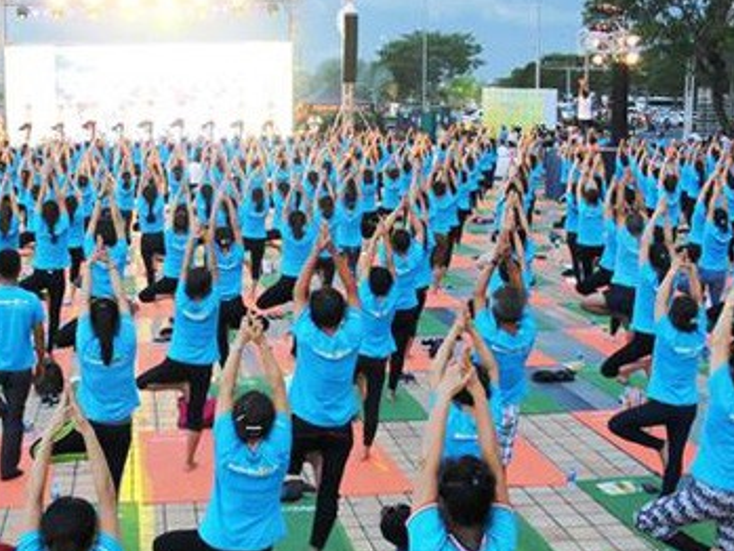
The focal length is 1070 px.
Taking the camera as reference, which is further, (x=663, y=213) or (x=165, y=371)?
(x=663, y=213)

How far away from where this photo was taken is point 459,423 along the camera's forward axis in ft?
20.8

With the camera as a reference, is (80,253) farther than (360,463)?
Yes

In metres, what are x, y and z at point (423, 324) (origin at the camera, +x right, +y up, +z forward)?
(0.73, -0.65, 14.27)

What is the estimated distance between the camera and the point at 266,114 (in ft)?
108

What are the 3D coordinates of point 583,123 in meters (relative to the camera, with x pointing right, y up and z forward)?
(6.01, 4.27, 30.80)

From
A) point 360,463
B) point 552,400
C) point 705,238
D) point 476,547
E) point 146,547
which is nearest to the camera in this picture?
point 476,547

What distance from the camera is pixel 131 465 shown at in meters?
8.68

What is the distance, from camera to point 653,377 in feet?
24.9

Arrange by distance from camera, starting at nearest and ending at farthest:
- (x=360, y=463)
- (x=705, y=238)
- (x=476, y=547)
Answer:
(x=476, y=547), (x=360, y=463), (x=705, y=238)

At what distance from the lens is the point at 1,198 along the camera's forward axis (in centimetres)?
1259

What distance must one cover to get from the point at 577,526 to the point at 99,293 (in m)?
4.36

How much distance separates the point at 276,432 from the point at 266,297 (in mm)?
7166

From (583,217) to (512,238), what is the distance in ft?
19.2

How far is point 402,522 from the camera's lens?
5.94 metres

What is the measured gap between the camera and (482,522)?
155 inches

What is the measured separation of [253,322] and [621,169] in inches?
482

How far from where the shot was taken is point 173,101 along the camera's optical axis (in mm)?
32493

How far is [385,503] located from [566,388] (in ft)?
13.1

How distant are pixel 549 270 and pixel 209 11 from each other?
1750cm

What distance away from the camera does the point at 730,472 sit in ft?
19.9

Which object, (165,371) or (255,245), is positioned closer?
(165,371)

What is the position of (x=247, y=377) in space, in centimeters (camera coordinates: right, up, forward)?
(-128, -109, 1139)
